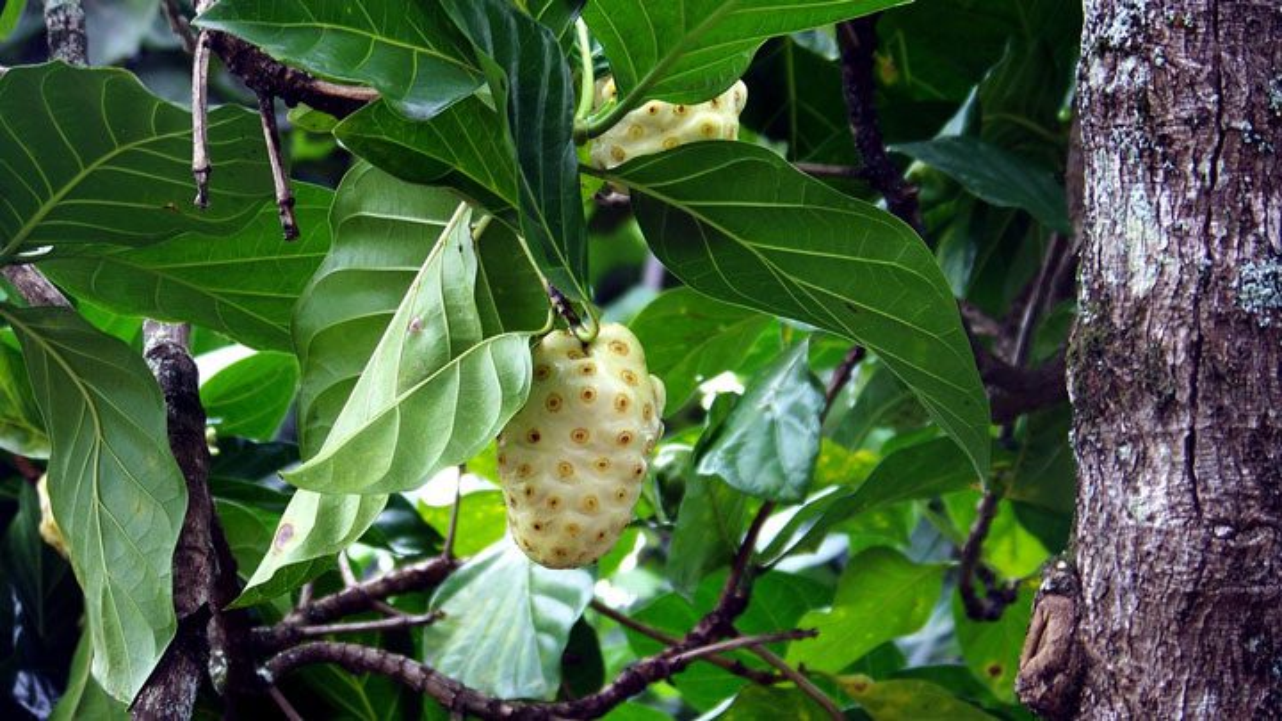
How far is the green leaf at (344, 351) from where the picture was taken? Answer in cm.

Approximately 95.5 cm

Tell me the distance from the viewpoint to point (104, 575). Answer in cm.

Approximately 96.6 cm

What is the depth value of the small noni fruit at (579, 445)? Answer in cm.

Approximately 91.6 cm

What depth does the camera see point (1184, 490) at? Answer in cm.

Approximately 87.3 cm

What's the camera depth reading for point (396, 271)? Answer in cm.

Approximately 95.5 cm

